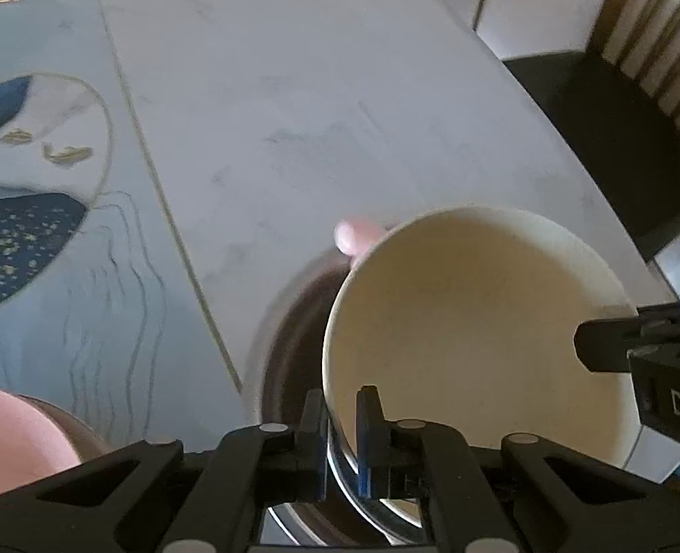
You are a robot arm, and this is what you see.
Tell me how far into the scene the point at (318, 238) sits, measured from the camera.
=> 33.1 cm.
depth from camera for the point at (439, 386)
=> 17.9 cm.
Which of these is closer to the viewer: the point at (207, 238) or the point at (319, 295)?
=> The point at (319, 295).
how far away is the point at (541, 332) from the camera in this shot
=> 18.0 cm.
